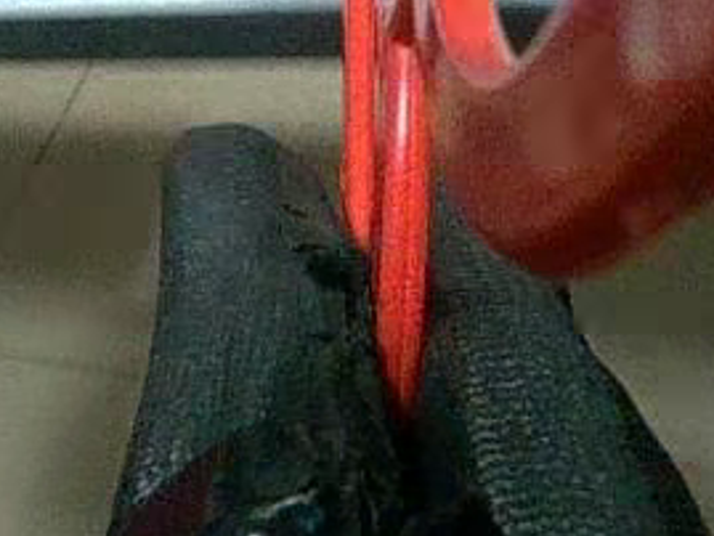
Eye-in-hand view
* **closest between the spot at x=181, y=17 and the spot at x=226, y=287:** spot at x=226, y=287
